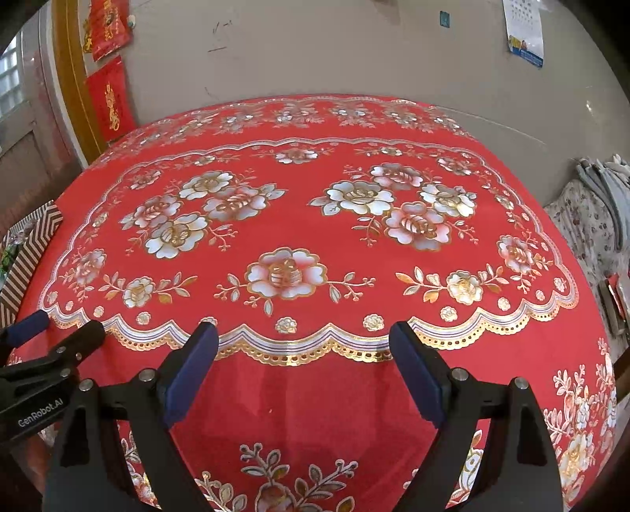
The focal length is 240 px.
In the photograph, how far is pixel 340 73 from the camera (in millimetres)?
450

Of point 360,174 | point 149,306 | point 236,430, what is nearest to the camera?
point 236,430

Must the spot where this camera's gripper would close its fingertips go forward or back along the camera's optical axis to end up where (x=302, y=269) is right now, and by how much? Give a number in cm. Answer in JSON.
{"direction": "forward", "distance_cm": 2.9}

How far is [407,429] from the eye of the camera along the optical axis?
0.089 m

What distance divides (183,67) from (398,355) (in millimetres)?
708

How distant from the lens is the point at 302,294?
145mm

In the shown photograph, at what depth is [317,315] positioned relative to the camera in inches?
5.36

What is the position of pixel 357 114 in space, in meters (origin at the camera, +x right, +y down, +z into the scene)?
(0.099, -0.256, 0.370)

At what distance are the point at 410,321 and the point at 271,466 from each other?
0.109 m

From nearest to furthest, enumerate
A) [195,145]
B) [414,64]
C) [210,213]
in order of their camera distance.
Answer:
[210,213], [195,145], [414,64]

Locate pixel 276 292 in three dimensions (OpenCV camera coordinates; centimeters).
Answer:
(-1.6, 2.1, 14.7)

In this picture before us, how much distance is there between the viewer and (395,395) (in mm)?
102

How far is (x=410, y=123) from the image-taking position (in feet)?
1.140

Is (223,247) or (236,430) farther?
(223,247)

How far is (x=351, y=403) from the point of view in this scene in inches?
4.03

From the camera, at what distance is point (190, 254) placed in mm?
172

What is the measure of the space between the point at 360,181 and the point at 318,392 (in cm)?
18.8

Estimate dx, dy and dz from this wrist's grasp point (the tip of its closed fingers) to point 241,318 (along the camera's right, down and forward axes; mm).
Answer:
(-37, -1, 8)

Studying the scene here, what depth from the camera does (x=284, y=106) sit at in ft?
1.370

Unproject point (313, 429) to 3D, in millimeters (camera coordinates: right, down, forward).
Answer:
(5, 82, 95)

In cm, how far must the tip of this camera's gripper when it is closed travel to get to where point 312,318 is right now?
0.8

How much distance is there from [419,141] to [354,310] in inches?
11.31

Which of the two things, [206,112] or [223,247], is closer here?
[223,247]

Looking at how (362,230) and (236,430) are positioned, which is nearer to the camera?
(236,430)

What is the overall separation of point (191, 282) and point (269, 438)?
11.2 cm

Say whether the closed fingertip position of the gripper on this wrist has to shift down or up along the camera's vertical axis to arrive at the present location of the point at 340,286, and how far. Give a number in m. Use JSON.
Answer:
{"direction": "up", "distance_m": 0.019}

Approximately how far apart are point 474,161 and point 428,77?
36.3 centimetres
